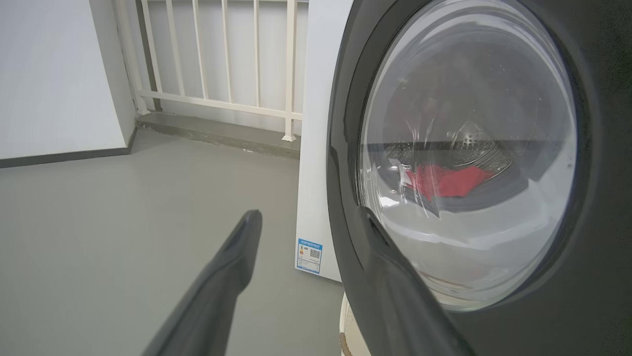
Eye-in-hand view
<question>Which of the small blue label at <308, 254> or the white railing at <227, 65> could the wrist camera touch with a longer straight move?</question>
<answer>The white railing.</answer>
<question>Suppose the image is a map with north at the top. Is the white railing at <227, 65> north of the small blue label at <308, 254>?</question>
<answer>Yes.</answer>
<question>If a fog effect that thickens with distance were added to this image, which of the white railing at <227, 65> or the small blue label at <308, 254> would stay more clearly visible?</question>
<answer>The small blue label.</answer>
